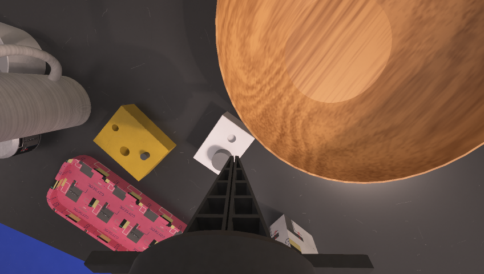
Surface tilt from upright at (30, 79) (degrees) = 0
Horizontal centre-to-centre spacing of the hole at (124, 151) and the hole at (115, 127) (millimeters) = 34
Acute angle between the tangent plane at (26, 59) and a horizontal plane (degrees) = 83
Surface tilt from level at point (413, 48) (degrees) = 32
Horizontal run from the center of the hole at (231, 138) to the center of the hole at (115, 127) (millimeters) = 160
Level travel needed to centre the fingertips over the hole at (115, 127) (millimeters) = 174
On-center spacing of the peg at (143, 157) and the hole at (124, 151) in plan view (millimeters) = 32
